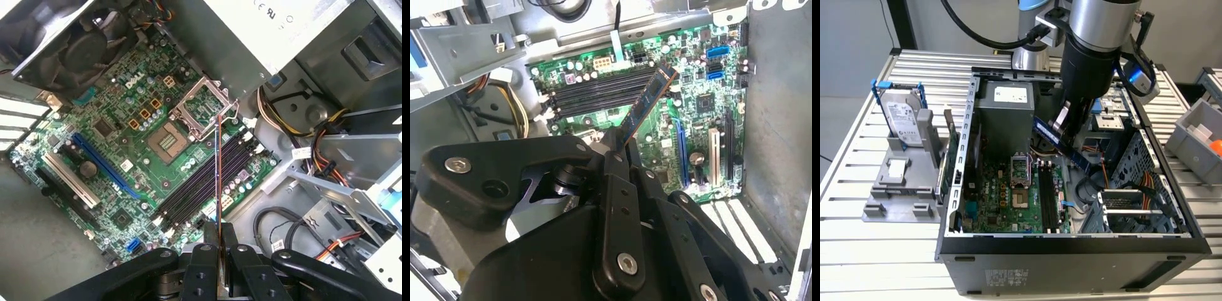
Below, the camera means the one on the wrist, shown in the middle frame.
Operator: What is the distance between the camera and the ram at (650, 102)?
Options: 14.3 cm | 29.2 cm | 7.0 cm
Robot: 14.3 cm
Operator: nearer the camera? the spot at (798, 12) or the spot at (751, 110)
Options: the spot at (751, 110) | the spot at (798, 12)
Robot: the spot at (798, 12)
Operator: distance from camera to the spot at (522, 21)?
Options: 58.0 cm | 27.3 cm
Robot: 27.3 cm
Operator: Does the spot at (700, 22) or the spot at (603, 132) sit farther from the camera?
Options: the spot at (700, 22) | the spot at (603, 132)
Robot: the spot at (603, 132)
